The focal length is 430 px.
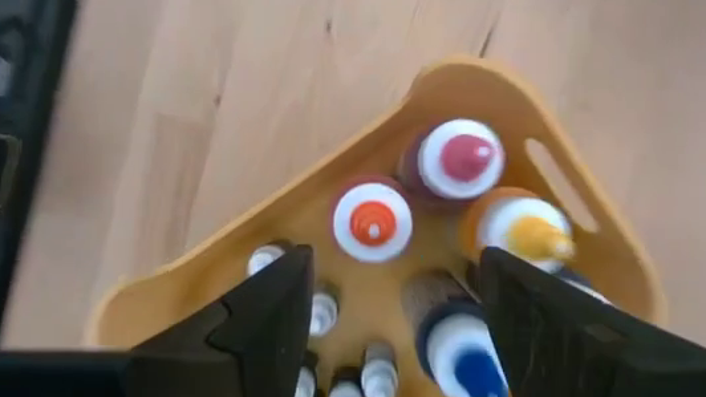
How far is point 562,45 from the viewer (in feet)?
0.767

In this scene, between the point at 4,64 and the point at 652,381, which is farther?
the point at 4,64

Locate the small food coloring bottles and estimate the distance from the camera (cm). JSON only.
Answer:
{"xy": [372, 222], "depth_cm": 14.8}

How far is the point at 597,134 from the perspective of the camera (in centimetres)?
23.4

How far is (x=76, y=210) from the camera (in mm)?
246

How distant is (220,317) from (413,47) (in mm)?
204

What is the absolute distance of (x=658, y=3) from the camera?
0.231 metres

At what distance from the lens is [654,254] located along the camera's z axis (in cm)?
23.2

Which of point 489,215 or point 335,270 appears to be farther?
point 335,270

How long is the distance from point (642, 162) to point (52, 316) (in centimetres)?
34.3

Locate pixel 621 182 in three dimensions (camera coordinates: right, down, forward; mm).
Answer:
(148, -9, 233)

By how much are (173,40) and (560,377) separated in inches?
9.85

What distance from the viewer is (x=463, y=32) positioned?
23.6 cm

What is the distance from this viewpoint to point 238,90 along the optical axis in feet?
0.794

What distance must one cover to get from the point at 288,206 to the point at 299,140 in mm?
40

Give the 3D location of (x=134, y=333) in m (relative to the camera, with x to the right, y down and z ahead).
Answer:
(-0.097, 0.060, 0.191)

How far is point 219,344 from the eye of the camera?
0.060 metres

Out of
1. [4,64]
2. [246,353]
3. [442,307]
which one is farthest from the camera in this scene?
[4,64]
